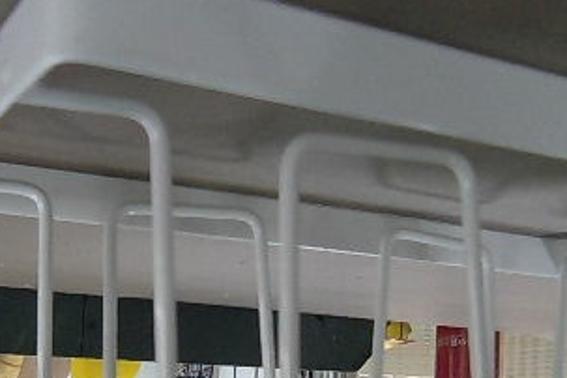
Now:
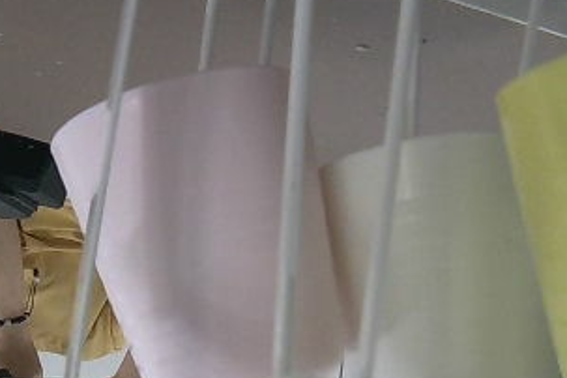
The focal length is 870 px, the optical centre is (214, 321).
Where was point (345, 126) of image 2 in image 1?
[206, 268]
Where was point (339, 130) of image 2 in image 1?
[201, 270]
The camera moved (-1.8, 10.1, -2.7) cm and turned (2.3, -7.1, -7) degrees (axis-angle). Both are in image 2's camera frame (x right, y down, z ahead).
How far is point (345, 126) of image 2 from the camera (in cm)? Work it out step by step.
Match in image 1: (206, 268)
Lens distortion: small
With the camera's turn undone = (206, 268) rotated by (-2.3, 7.1, 7) degrees = (318, 309)
Parallax in y = 309 - 126 = 183 px
Pixels from centre = 309 - 321 = -12 px
Depth = (focal length * move down - pixels from centre * move ahead) / parallax = (870 * 10.1 - (-12) * (-2.7)) / 183 = (8787 - 32.4) / 183 = 8754.6 / 183 = 47.8 cm
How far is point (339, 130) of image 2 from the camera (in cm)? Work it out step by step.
Match in image 1: (201, 270)
Lens distortion: small
With the camera's turn undone = (201, 270) rotated by (-2.3, 7.1, 7) degrees = (313, 310)
Parallax in y = 310 - 130 = 180 px
Pixels from centre = 310 - 321 = -11 px
Depth = (focal length * move down - pixels from centre * move ahead) / parallax = (870 * 10.1 - (-11) * (-2.7)) / 180 = (8787 - 29.7) / 180 = 8757.3 / 180 = 48.7 cm
